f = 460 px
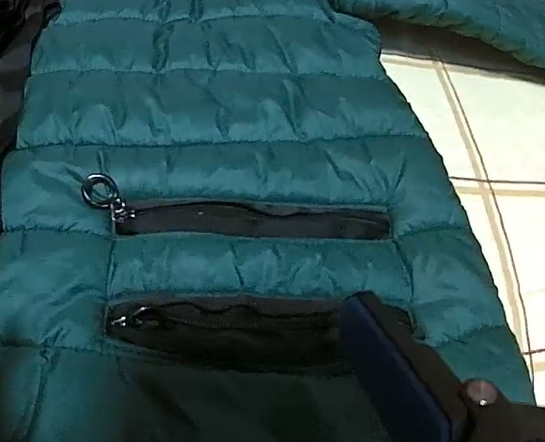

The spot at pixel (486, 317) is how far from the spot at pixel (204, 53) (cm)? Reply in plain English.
A straight line from the spot at pixel (204, 53) to the spot at pixel (486, 317) would be 18.3 cm long.

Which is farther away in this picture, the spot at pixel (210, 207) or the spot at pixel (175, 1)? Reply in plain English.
Of the spot at pixel (210, 207) and the spot at pixel (175, 1), the more distant from the viewpoint is the spot at pixel (175, 1).

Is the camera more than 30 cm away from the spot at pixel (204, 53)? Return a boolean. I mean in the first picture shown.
False

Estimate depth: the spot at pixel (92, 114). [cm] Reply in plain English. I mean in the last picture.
The spot at pixel (92, 114) is at a depth of 18.7 cm.

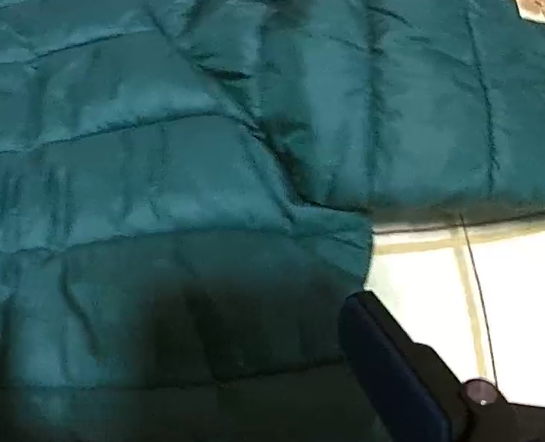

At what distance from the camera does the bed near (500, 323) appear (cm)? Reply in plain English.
The estimated depth of the bed near (500, 323) from the camera is 17.7 cm.

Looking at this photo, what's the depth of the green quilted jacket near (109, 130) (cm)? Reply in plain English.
Looking through the camera, the green quilted jacket near (109, 130) is about 17.2 cm away.

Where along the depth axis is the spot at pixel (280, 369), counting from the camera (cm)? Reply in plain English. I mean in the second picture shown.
The depth at the spot at pixel (280, 369) is 13.5 cm.

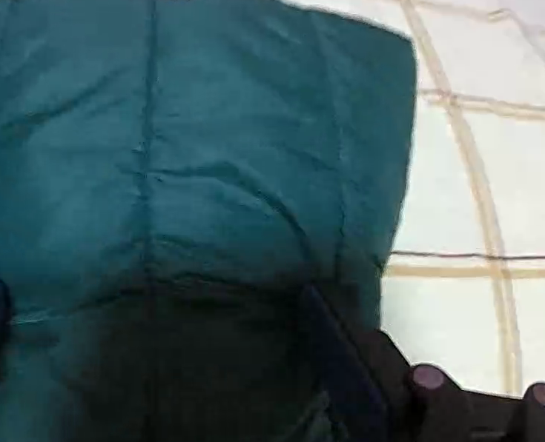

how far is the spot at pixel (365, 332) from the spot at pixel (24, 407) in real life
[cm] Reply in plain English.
The Euclidean distance from the spot at pixel (24, 407) to the spot at pixel (365, 332) measures 7.7 cm.

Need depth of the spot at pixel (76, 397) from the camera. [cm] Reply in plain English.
From the lens, the spot at pixel (76, 397) is about 9.0 cm away.

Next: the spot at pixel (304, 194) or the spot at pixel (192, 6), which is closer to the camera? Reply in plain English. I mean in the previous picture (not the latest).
When the spot at pixel (304, 194) and the spot at pixel (192, 6) are compared by distance to the camera, the closer is the spot at pixel (304, 194).

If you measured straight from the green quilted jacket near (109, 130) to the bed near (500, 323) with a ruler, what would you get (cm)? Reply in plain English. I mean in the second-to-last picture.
The vector from the green quilted jacket near (109, 130) to the bed near (500, 323) has a length of 18.6 cm.

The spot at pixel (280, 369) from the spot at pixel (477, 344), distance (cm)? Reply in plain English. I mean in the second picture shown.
Measured point to point, the spot at pixel (280, 369) and the spot at pixel (477, 344) are 9.2 cm apart.

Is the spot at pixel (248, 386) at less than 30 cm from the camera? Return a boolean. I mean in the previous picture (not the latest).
True

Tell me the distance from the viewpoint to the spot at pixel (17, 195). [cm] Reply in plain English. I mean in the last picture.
The estimated depth of the spot at pixel (17, 195) from the camera is 10.2 cm.

